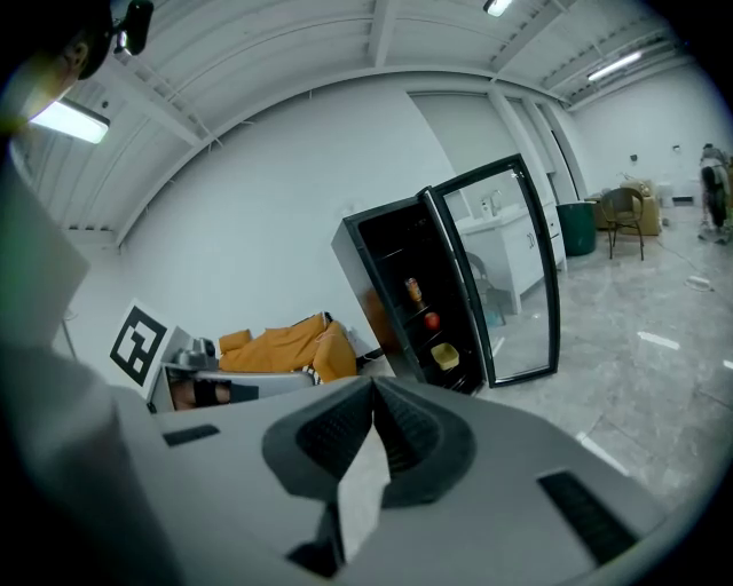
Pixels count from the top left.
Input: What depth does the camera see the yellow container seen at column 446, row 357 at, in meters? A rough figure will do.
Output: It's roughly 0.82 meters from the lens.
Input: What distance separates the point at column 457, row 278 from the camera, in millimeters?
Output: About 680 millimeters.
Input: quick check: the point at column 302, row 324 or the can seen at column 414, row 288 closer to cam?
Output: It looks like the can seen at column 414, row 288 is nearer.
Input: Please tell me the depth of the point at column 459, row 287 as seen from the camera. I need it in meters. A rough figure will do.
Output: Estimated at 0.69 meters.
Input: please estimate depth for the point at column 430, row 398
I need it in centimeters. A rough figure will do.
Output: That's 7 centimeters.
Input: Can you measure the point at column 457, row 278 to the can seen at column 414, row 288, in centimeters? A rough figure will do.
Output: roughly 22 centimeters
